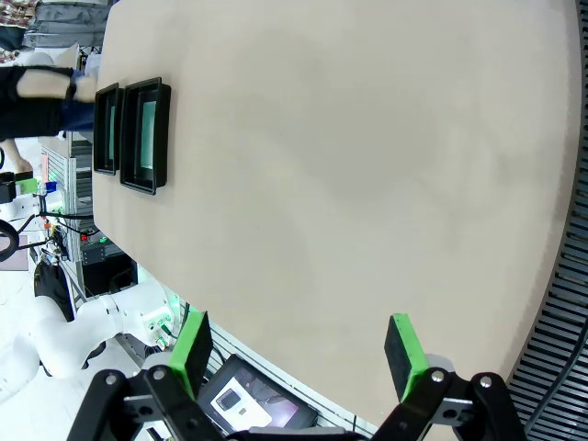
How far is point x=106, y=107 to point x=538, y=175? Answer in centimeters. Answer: 79.3
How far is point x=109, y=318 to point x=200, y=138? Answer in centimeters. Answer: 55.9
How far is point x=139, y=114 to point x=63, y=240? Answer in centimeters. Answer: 153.0
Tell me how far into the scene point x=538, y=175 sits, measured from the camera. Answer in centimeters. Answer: 20.5
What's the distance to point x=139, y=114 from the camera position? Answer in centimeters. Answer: 53.9
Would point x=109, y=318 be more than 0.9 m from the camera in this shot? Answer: no
